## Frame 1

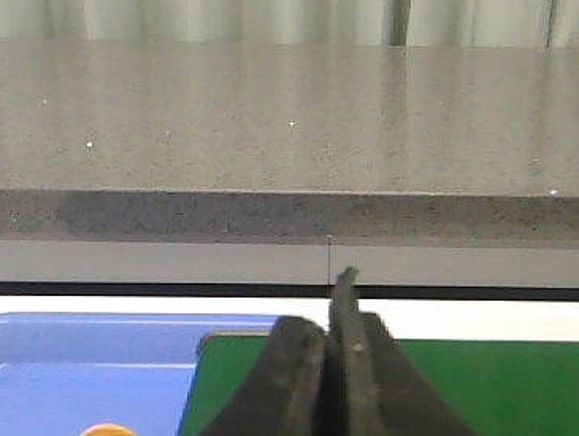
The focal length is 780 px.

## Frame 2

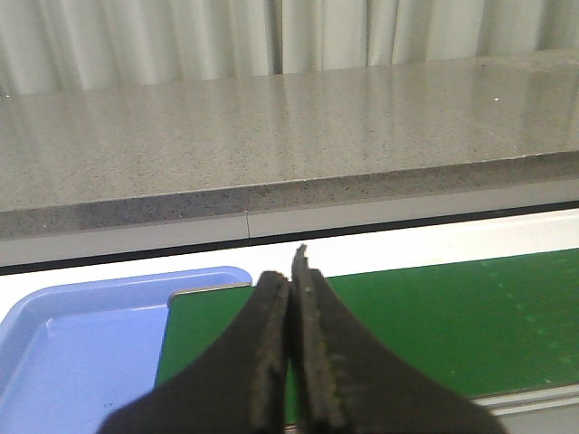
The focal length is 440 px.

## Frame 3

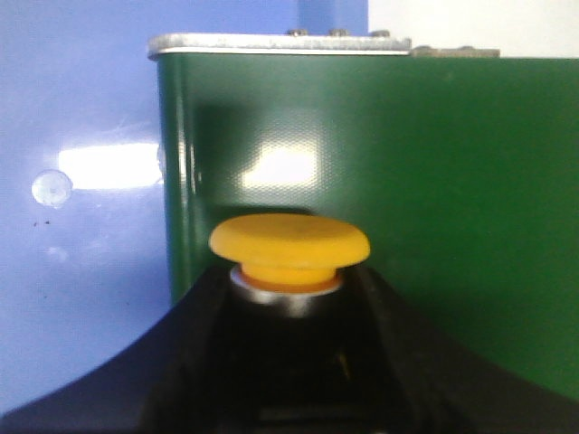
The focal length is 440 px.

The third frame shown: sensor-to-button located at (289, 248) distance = 107 mm
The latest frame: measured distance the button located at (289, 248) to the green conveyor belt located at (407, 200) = 58 mm
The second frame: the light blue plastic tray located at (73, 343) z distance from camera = 474 mm
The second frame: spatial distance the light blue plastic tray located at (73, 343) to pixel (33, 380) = 50 mm
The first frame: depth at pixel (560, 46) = 1157 mm
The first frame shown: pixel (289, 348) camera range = 107 mm
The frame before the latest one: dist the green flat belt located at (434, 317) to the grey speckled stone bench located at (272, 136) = 435 mm
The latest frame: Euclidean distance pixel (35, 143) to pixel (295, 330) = 145 mm
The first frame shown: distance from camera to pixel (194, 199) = 626 mm
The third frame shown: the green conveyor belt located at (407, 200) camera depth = 148 mm
